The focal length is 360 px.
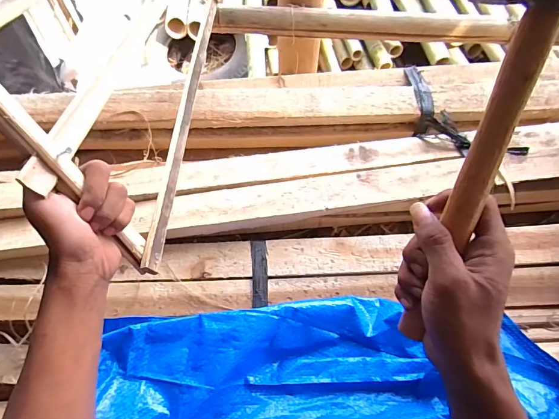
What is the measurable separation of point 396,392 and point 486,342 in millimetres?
163

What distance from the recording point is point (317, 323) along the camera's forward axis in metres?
0.420

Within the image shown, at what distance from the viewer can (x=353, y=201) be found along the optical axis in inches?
19.50

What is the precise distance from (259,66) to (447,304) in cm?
123.7

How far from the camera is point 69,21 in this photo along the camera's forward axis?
1.454 m

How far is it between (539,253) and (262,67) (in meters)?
1.089

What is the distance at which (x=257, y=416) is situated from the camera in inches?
14.70

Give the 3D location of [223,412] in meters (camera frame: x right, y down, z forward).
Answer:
(-0.061, 0.221, 0.376)

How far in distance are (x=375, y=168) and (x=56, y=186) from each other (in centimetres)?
39.8

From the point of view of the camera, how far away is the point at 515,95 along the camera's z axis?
0.241 meters

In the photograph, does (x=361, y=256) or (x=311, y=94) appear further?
(x=311, y=94)

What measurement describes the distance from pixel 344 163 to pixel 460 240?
274 millimetres

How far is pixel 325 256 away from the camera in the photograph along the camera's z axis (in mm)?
493

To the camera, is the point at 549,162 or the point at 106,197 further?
the point at 549,162

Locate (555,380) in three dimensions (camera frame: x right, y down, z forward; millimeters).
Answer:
(250, 157, 338)

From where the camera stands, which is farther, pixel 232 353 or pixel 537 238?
pixel 537 238

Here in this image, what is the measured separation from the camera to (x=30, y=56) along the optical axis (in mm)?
733

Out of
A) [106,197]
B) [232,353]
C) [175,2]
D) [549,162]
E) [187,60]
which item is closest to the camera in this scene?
[106,197]

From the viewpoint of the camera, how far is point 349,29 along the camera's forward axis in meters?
0.664

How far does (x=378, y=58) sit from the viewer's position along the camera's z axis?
150.3cm

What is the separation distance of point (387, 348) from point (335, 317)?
0.067 metres

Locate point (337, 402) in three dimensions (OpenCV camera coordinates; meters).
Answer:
(0.062, 0.209, 0.382)

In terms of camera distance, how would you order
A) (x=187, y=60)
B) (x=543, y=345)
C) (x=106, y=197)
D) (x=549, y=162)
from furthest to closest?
(x=187, y=60)
(x=549, y=162)
(x=543, y=345)
(x=106, y=197)
